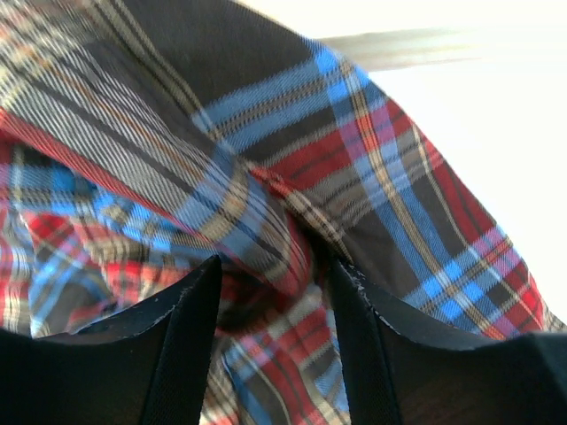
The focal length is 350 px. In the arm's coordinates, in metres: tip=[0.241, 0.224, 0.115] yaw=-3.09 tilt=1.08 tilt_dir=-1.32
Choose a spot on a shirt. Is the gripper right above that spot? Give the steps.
Shirt: pixel (292, 238)
Spot straight below the gripper: (274, 262)
Error right in the image ≈ 0.012 m
Error up in the image ≈ 0.008 m
Image right, in the arm's axes = (cos(yaw), sin(yaw)) = (cos(-3.09), sin(-3.09)) = (-0.999, -0.052)
Image up, in the arm's axes = (-sin(yaw), cos(yaw)) = (0.052, -0.999)
Move = error right × image right + error up × image up = 0.012 × (-0.999, -0.052) + 0.008 × (0.052, -0.999) = (-0.012, -0.009) m
Target = tip + move = (0.241, 0.224) + (-0.012, -0.009) = (0.229, 0.215) m
Length of the move = √((-0.012)² + (-0.009)²) = 0.015 m
Lined up (within 0.02 m)? 0.015 < 0.02, so yes
